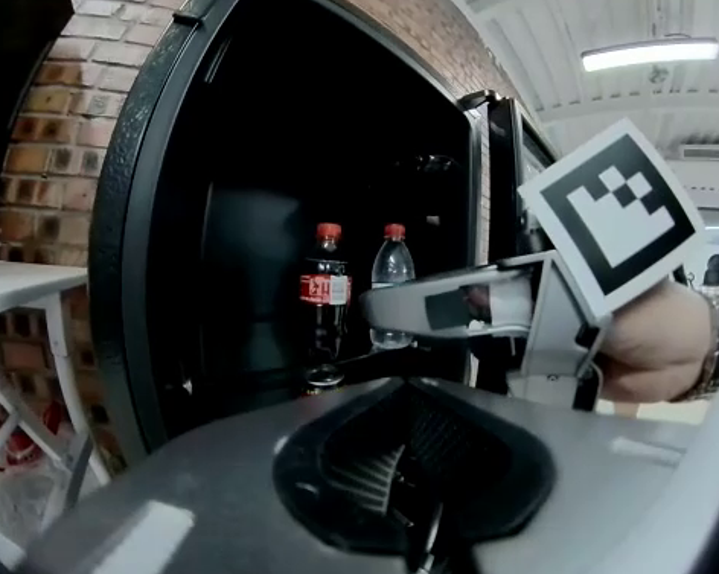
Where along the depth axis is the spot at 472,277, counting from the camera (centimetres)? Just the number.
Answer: 10.4
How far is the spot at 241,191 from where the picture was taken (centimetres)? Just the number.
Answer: 39.2
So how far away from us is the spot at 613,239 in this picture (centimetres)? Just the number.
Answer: 5.5
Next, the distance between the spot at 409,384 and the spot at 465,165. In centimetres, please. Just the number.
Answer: 30.5
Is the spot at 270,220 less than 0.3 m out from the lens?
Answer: nope
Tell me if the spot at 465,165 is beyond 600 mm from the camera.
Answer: nope
